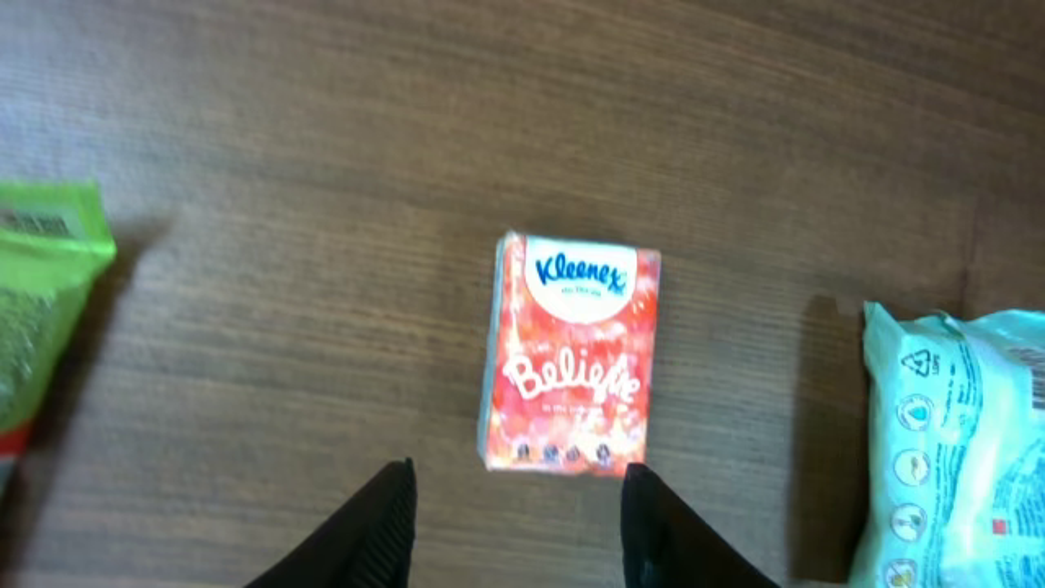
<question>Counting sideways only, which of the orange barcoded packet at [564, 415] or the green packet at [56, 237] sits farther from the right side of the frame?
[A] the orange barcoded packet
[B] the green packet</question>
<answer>B</answer>
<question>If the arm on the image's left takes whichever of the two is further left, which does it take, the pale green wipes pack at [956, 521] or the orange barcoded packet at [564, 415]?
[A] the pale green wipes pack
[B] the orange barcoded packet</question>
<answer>B</answer>
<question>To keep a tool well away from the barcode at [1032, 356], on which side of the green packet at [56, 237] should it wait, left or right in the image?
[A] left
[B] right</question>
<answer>A</answer>
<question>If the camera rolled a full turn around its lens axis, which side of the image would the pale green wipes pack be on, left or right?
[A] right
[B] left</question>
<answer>A</answer>
